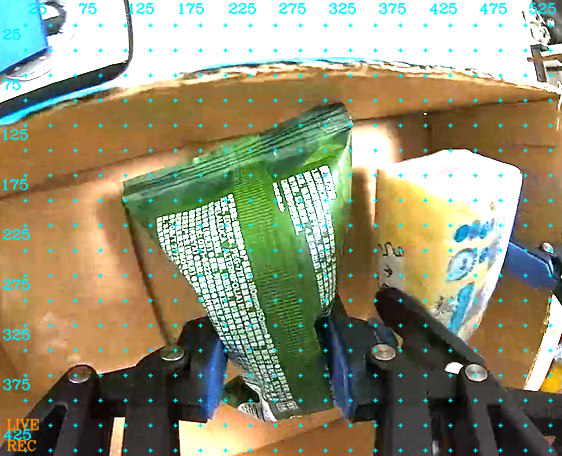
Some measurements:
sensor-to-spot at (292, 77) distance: 6.2 centimeters.
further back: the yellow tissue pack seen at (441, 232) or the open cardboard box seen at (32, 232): The open cardboard box.
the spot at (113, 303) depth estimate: 15.6 centimeters.
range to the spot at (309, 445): 21.3 centimeters.
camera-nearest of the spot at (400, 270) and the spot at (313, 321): The spot at (313, 321).
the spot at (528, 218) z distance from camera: 14.1 centimeters.
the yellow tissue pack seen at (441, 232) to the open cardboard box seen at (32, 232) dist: 19.4 centimeters.
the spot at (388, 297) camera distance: 11.5 centimeters.
